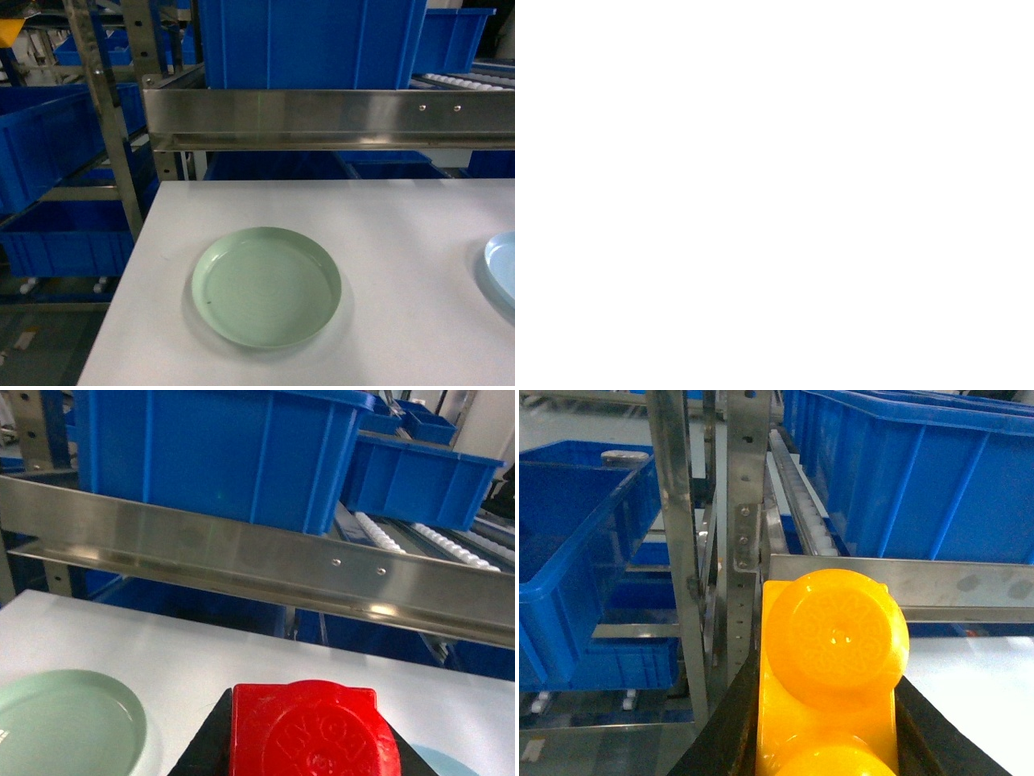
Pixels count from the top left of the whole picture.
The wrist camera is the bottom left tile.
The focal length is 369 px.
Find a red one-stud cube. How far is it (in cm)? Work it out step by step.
Location: (317, 754)
Endpoints: (231, 756), (399, 756)
Size in the image = 399 - 231 = 168 px
Actual size: about 3.1 cm
Depth = focal length * actual size / size in the image = 369 * 3.1 / 168 = 6.8 cm
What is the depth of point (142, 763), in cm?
36.0
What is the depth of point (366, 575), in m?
0.46
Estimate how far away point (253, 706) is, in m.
0.07
